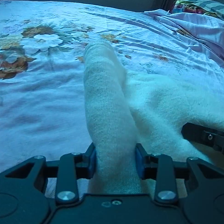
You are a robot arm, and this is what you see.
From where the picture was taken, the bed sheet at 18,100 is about 30.1 cm away.
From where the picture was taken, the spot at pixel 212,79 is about 55.4 cm away.
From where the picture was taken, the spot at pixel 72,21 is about 65.8 cm away.
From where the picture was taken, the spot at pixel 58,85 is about 35.4 cm away.
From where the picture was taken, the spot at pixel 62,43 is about 48.6 cm away.
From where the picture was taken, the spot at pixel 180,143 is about 16.7 cm away.
